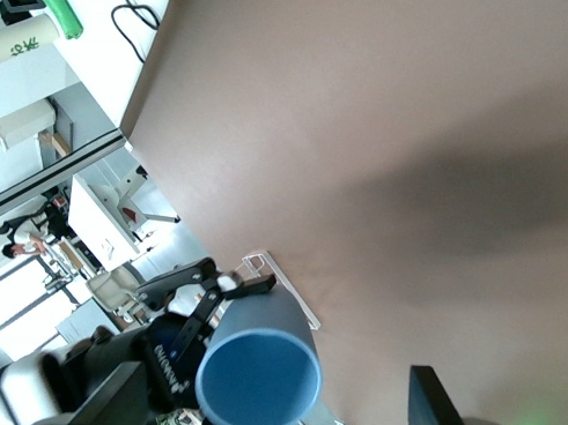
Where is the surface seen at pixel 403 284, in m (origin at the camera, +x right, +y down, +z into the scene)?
(0.188, 0.114, 0.695)

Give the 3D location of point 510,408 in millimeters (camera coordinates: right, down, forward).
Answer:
(354, 306, 673)

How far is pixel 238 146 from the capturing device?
32.34 inches

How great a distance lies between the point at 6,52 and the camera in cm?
113.5

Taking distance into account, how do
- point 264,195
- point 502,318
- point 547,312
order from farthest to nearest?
1. point 264,195
2. point 502,318
3. point 547,312

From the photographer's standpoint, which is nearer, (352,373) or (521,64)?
(521,64)

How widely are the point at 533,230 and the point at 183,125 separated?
2.323 feet

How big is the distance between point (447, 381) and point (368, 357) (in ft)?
0.69

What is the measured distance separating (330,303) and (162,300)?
0.61m

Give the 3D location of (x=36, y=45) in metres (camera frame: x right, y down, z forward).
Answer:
(-0.627, -0.424, 1.167)

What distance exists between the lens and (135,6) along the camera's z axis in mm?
798

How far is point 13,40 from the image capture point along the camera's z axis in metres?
1.13

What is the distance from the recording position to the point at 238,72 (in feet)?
2.25

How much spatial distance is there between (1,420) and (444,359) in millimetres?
620

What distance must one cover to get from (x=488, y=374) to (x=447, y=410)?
644 mm

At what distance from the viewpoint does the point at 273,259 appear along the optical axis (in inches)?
39.90

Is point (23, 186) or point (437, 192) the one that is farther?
point (23, 186)

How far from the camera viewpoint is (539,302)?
507mm

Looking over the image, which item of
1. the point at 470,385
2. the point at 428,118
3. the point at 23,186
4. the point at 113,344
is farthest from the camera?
the point at 23,186

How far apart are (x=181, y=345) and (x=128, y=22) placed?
28.31 inches

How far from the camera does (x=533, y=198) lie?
1.423 ft

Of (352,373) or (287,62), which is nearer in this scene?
(287,62)

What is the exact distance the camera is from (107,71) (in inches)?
42.63
